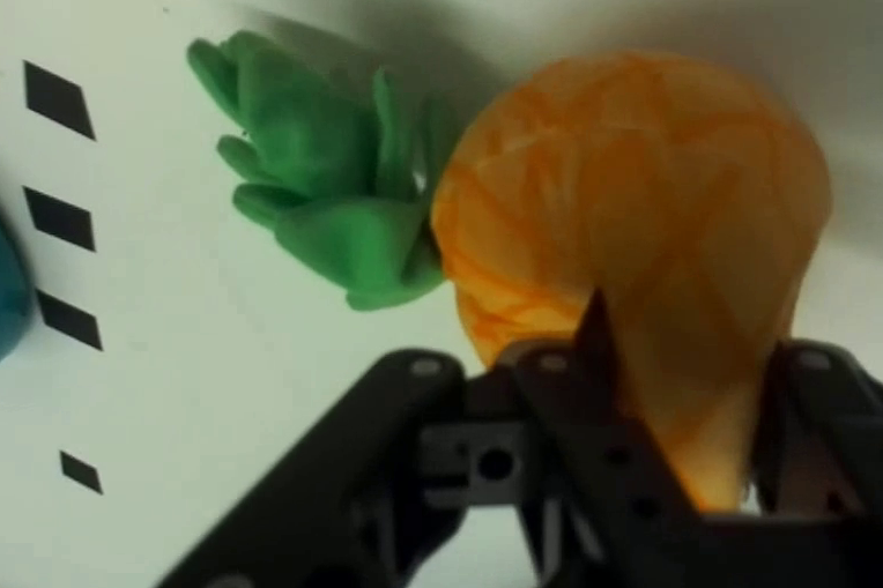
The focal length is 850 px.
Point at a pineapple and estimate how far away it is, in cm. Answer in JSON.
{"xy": [611, 190], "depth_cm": 14.1}
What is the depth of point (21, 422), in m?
0.381
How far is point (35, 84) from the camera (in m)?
0.263
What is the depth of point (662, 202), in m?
0.139
